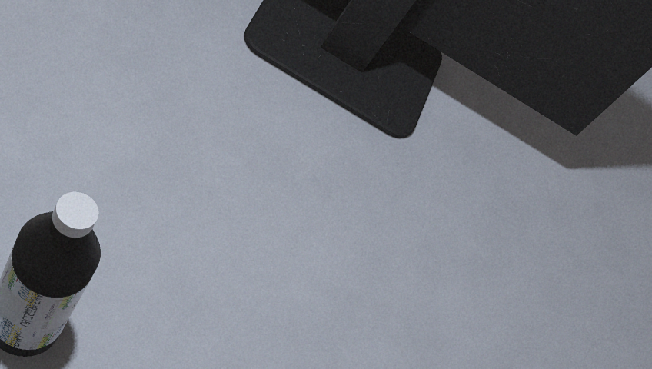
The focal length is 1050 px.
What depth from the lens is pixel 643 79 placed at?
1435mm

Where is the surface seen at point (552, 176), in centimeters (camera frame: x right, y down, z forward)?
(27.0, -1.0, 125.8)

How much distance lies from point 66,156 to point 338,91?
0.323m

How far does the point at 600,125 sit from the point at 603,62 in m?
0.246

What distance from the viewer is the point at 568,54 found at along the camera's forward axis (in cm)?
112.0

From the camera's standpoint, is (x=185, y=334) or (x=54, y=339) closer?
(x=54, y=339)

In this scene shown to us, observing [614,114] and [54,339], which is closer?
[54,339]

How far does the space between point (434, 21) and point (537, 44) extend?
0.373ft

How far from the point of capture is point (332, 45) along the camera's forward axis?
1.184 metres

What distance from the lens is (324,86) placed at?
3.814 feet

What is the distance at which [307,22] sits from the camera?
1.204 metres

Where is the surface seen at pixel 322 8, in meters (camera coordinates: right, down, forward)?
(-0.004, -0.205, 1.226)

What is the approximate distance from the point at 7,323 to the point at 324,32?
0.531 meters

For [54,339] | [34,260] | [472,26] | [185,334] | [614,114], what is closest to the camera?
[34,260]

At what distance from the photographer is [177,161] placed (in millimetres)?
1041

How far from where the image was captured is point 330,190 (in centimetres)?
110.4

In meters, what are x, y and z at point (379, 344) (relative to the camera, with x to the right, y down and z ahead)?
(0.052, 0.157, 1.029)

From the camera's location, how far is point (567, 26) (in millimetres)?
1094

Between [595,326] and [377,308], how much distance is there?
272mm

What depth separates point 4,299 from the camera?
818mm

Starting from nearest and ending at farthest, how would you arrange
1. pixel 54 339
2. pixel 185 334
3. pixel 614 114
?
pixel 54 339 → pixel 185 334 → pixel 614 114

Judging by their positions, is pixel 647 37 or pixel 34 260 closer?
pixel 34 260

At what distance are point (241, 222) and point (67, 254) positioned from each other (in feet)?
0.974
